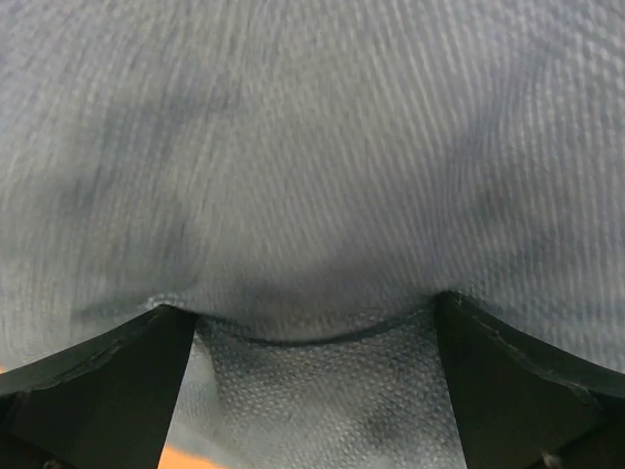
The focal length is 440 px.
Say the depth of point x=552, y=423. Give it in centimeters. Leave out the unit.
7
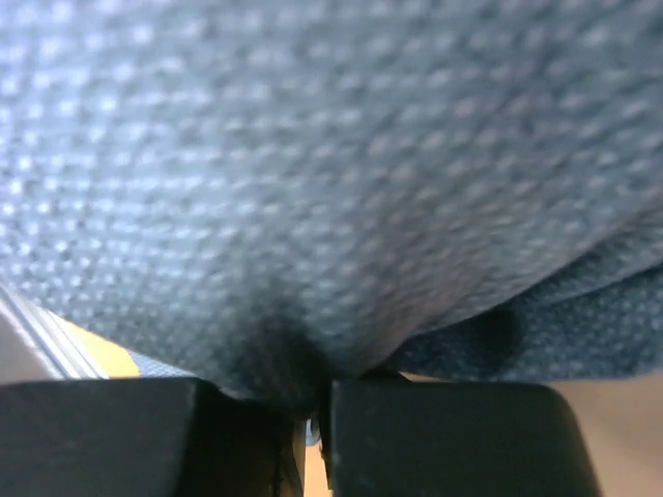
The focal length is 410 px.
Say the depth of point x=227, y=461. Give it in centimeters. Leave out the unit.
4
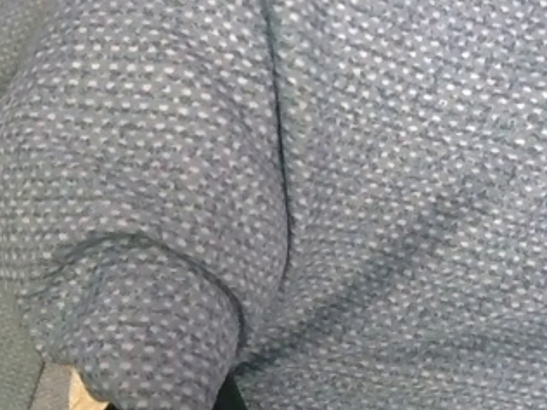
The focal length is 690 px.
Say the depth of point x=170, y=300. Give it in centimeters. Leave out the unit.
11
